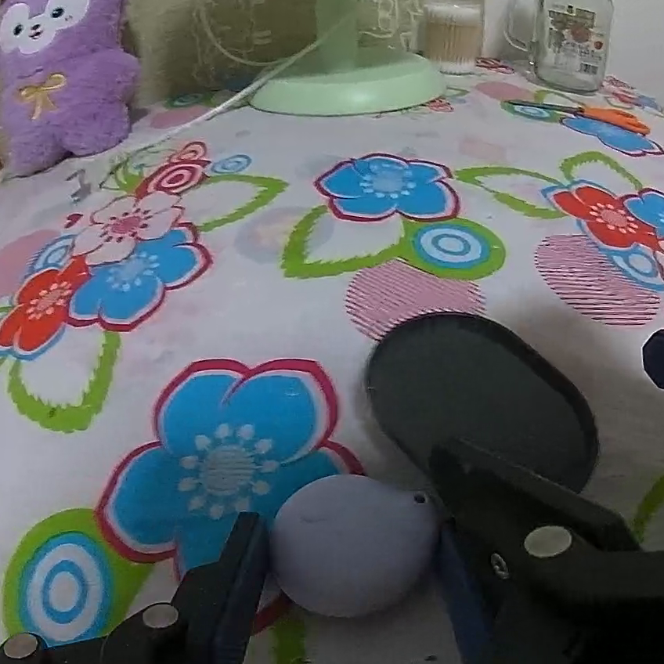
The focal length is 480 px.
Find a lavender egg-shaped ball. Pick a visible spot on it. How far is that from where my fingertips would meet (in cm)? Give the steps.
Where the fingertips would meet: pixel (347, 526), depth ≈ 13.1 cm
Lavender egg-shaped ball: pixel (353, 543), depth ≈ 11.1 cm
Forward = object depth - fingertip depth = 11.1 - 13.1 = -2.0 cm
Right of the fingertips ≈ 0.1 cm
Down from the fingertips ≈ -0.1 cm
Straight-line distance = √(forward² + right² + down²) = √((-2.0)² + 0.1² + (-0.1)²) = 2.0 cm
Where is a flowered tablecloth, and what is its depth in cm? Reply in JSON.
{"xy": [217, 291], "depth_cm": 19.5}
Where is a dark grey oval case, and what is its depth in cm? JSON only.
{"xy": [481, 395], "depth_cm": 12.9}
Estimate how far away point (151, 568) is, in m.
0.126
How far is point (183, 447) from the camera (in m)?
0.150
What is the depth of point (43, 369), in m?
0.177
